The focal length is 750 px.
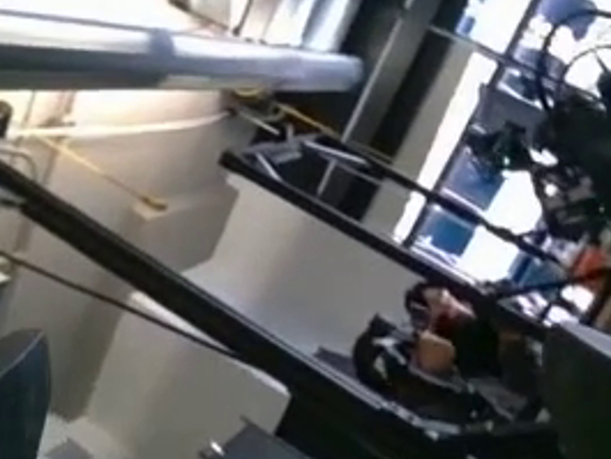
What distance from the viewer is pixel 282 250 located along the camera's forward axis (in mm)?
3704

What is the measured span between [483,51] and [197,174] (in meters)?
1.58

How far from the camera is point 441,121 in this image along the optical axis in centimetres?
397.2

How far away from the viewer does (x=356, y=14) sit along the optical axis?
4118mm

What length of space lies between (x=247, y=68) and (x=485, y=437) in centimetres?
280.4

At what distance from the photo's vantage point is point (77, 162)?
3.27 metres

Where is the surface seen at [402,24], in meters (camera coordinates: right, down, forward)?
(0.500, -1.078, 4.025)

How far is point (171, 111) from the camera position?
3.73m

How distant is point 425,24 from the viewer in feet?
13.06

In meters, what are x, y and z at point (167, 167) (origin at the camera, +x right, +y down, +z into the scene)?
(-0.704, -0.314, 3.768)

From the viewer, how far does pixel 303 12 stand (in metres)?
3.74

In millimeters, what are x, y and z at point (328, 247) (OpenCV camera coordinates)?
(101, 88, 3582)

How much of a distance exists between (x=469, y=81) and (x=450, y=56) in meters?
0.16

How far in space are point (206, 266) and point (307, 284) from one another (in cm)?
61.0

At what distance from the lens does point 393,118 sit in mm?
4075

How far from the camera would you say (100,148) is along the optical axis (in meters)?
3.41
